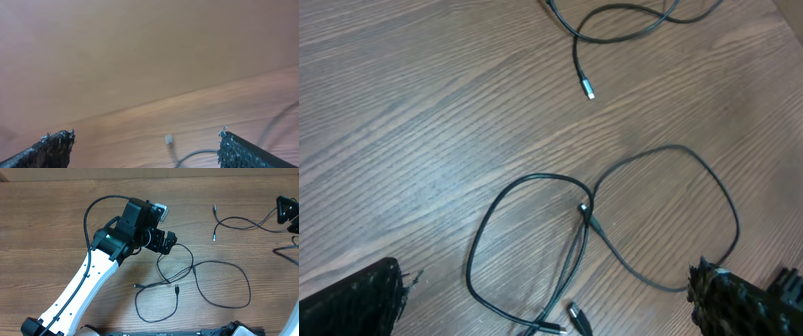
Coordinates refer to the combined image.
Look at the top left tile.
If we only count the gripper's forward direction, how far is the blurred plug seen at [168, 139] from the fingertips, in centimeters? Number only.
30.2
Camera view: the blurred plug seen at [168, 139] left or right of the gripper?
right
